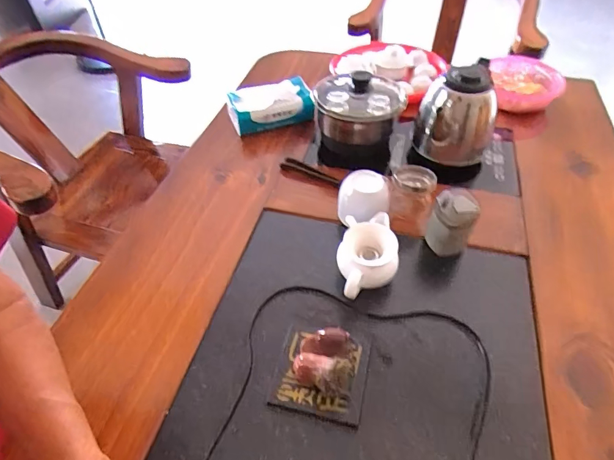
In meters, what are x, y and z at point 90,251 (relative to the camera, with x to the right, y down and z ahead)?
(-0.564, 0.056, 1.057)

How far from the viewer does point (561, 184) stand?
2.398 feet

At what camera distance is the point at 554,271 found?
56.2cm

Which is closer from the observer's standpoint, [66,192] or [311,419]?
[311,419]

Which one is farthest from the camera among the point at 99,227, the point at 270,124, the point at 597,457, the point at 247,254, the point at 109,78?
the point at 109,78

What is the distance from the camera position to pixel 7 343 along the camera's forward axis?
1.051 feet

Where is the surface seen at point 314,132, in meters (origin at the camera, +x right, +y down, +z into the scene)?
(0.016, -0.197, 0.819)

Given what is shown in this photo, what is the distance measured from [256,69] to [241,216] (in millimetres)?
603

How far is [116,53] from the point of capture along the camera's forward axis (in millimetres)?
1165

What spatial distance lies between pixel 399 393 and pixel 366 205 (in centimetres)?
26.7

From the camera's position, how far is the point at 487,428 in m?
0.43

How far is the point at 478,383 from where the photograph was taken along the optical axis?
45.7 cm

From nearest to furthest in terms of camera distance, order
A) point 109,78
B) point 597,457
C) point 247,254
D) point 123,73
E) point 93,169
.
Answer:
point 597,457 → point 247,254 → point 123,73 → point 93,169 → point 109,78

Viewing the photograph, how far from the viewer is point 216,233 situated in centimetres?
64.1

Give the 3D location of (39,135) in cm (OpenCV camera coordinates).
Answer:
(-77.4, -27.5, 117.5)

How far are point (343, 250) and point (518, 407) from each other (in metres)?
0.27

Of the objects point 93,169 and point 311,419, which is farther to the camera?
point 93,169

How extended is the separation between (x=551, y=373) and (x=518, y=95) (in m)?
0.59

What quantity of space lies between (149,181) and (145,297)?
0.85m

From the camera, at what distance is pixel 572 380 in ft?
1.50

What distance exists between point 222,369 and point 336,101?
48.1cm

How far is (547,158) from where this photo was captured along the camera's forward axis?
79.0 centimetres

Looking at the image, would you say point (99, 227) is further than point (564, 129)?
Yes
